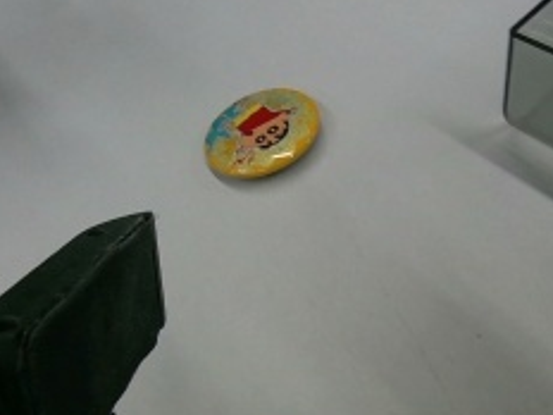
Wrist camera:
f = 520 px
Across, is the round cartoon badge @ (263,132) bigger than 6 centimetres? no
